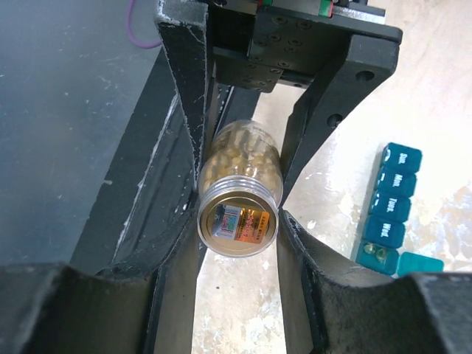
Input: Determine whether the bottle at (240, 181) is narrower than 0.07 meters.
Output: Yes
